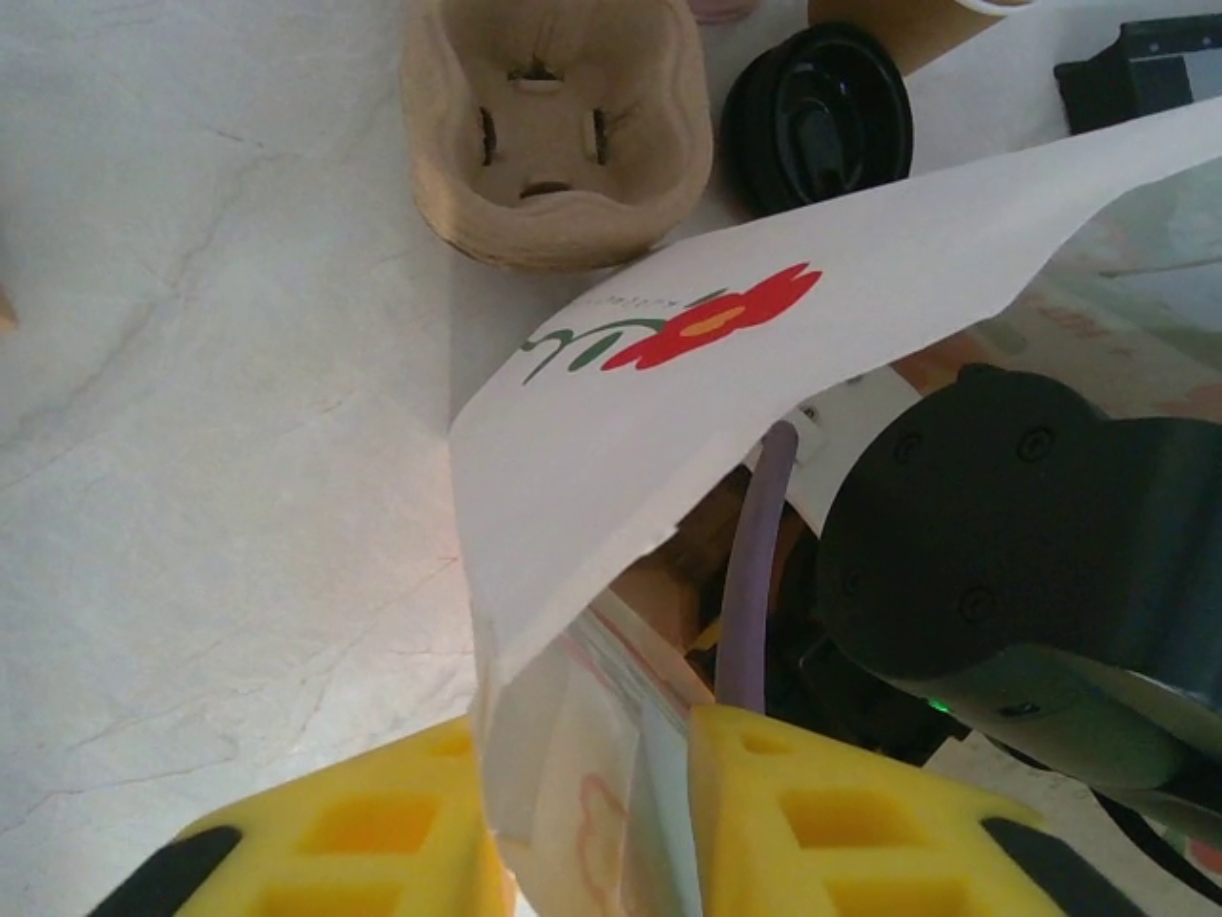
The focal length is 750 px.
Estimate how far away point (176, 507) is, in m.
0.29
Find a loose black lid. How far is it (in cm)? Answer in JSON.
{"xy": [821, 130], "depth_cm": 34.9}
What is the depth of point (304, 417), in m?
0.30
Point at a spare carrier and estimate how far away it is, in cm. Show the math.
Position in the image: (554, 115)
Edges: (409, 136), (711, 136)
Size in the image = 711 - 409 = 302 px
True size ≈ 10.6 cm
Depth = focal length × true size / size in the image = 750 × 10.6 / 302 = 26.3 cm
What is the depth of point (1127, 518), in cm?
9.8
